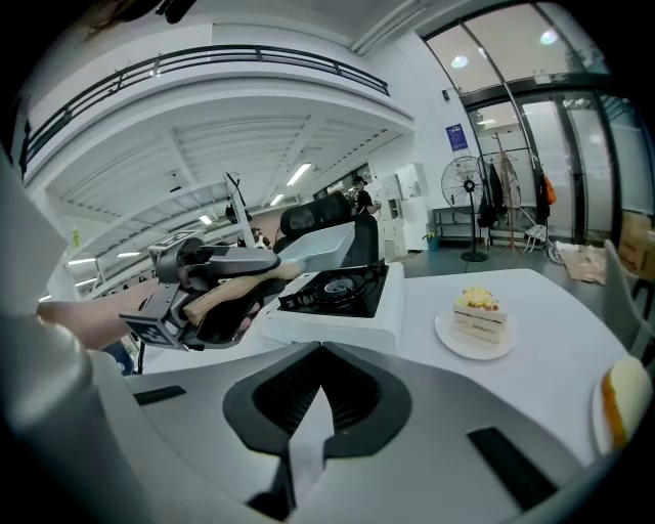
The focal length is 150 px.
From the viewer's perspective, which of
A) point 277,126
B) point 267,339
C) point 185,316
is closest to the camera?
point 185,316

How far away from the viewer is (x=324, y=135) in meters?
2.463

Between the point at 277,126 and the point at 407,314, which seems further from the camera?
the point at 277,126

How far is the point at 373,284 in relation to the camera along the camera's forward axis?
32.3 cm

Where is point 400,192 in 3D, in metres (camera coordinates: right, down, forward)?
(1.553, -1.500, 2.793)

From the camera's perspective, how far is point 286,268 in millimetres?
210

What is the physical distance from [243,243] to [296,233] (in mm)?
1258

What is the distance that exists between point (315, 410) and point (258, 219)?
4569mm

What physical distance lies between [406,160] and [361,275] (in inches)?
139.80

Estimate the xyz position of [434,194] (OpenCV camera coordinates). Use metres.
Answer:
(2.105, -1.371, 2.445)

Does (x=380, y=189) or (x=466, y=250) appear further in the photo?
(x=380, y=189)

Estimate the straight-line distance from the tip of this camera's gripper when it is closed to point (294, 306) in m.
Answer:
0.231

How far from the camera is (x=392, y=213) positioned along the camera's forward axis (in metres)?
3.059

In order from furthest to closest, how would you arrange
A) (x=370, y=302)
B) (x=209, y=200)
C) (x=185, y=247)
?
(x=209, y=200)
(x=370, y=302)
(x=185, y=247)

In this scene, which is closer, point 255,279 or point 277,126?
point 255,279

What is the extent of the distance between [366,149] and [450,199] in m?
2.294

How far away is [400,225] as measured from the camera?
2968 mm

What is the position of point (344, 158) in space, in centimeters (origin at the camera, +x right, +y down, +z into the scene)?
(57.1, -307.0, 384.5)

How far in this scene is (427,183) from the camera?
8.176 feet

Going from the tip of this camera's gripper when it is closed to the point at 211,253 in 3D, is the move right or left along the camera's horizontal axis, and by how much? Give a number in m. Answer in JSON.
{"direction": "left", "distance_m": 0.132}

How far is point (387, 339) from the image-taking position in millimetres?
199

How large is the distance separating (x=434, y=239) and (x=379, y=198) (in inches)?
57.78

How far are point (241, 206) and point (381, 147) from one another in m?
3.505

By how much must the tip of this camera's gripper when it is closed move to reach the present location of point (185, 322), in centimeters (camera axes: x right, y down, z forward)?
(-13.5, 0.5, 1.6)

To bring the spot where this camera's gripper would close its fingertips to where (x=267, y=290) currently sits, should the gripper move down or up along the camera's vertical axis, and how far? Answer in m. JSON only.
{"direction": "up", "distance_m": 0.024}

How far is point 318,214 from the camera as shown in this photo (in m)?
0.708

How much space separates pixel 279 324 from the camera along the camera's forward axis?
309 mm
